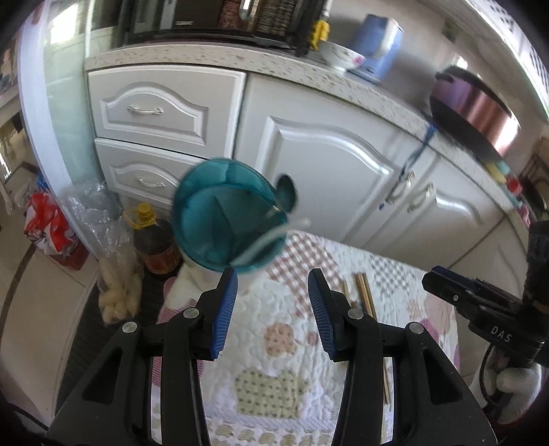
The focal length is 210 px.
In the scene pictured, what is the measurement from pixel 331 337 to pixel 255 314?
0.22 metres

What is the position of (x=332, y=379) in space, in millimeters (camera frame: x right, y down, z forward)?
(84, 213, 224)

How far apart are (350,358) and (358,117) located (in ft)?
1.34

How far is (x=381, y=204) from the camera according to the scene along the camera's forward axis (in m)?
0.47

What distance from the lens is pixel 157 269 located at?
2.168 ft

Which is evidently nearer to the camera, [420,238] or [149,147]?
[149,147]

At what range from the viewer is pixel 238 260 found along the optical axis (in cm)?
22.1

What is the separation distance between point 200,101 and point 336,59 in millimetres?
322

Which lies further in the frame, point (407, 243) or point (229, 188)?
point (407, 243)

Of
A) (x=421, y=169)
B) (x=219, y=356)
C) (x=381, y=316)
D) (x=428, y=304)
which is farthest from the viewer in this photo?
(x=421, y=169)

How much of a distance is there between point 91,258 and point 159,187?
569 millimetres

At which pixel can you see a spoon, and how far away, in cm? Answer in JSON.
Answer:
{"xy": [287, 198], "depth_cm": 21.3}

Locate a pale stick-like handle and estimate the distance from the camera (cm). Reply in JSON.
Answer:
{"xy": [271, 237], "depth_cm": 21.3}

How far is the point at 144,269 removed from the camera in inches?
27.91

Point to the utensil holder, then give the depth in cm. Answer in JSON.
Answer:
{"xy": [228, 224], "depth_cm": 24.2}

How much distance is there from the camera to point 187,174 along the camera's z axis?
0.661ft

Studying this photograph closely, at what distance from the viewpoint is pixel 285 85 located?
12.98 inches

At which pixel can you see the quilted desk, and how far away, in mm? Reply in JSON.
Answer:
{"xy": [274, 346], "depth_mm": 244}

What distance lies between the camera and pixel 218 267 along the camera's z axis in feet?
0.59

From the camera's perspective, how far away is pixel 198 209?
23.0cm

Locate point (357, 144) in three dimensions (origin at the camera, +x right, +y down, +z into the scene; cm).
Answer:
(17.9, -16.6, 39.7)
